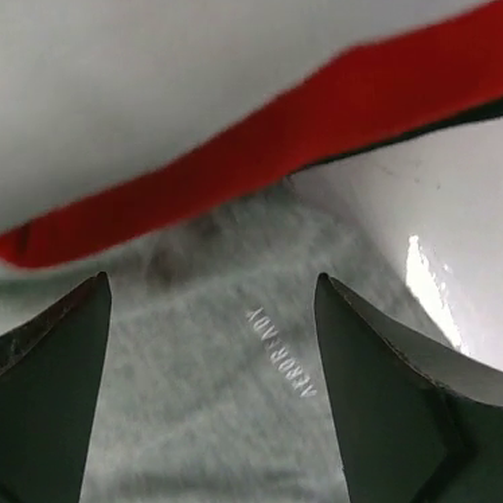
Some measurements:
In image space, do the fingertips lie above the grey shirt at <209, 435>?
Yes.

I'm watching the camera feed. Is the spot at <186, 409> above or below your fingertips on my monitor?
Below.

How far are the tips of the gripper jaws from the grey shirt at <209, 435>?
7.3 cm.

